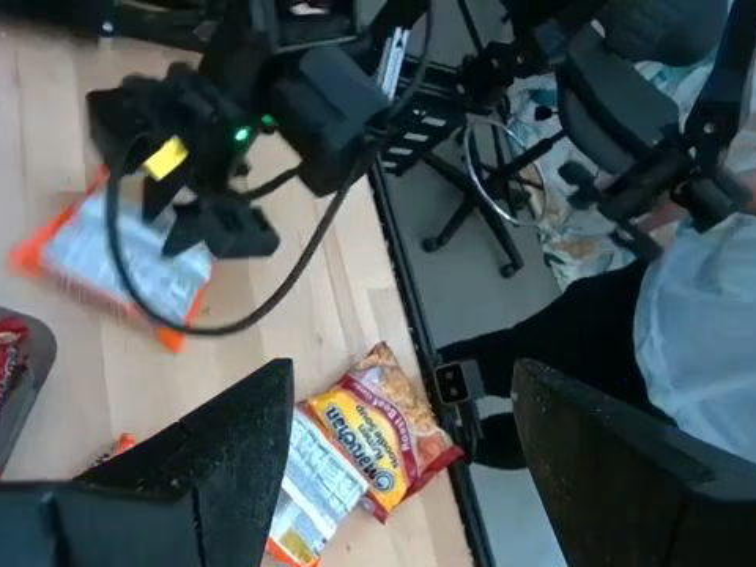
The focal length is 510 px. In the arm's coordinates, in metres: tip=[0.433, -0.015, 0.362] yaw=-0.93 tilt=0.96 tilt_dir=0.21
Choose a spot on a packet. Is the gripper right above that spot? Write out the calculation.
Packet: pixel (375, 418)
Going straight down, the gripper lands at: (122, 508)
Offset right in the picture ≈ 0.207 m
Offset up in the picture ≈ 0.087 m
Picture right, in the arm's axes = (cos(yaw), sin(yaw)) = (cos(-0.93), sin(-0.93)) = (0.598, -0.802)
Picture up, in the arm's axes = (-sin(yaw), cos(yaw)) = (0.802, 0.598)
Move = offset right × picture right + offset up × picture up = 0.207 × (0.598, -0.802) + 0.087 × (0.802, 0.598) = (0.194, -0.114) m
Goal = tip + move = (0.433, -0.015) + (0.194, -0.114) = (0.627, -0.129) m
Length of the move = √(0.194² + (-0.114)²) = 0.225 m
Lined up (within 0.02 m)? 0.225 ≥ 0.02, so no
